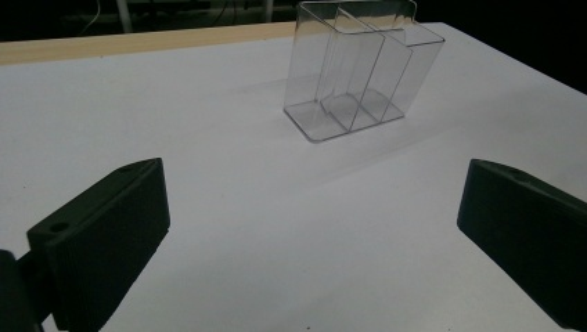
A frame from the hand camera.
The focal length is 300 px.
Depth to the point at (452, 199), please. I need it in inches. 9.9
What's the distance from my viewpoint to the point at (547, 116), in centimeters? 38.1
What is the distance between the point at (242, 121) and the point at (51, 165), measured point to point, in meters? 0.150
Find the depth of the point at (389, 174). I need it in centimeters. 26.2
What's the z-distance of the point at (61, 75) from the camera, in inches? 11.5
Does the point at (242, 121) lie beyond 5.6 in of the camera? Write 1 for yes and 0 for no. 1
